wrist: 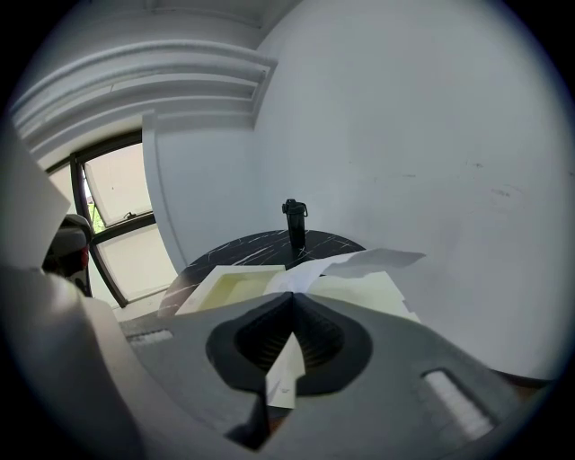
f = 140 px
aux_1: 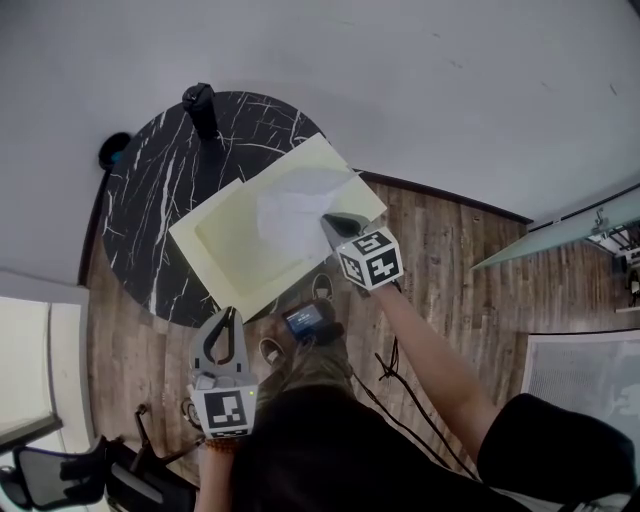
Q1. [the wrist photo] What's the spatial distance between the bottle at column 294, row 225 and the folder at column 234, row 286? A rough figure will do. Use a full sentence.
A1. As the crow flies, the bottle at column 294, row 225 to the folder at column 234, row 286 is 336 mm.

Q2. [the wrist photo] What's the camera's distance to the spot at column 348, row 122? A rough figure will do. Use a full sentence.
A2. The depth of the spot at column 348, row 122 is 545 mm.

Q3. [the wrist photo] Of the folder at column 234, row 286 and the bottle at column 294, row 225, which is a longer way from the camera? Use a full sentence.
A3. Of the folder at column 234, row 286 and the bottle at column 294, row 225, the one sitting further away is the bottle.

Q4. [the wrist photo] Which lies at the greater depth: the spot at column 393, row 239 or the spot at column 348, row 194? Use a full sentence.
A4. From the camera's viewpoint, the farther of the spot at column 393, row 239 and the spot at column 348, row 194 is the spot at column 348, row 194.

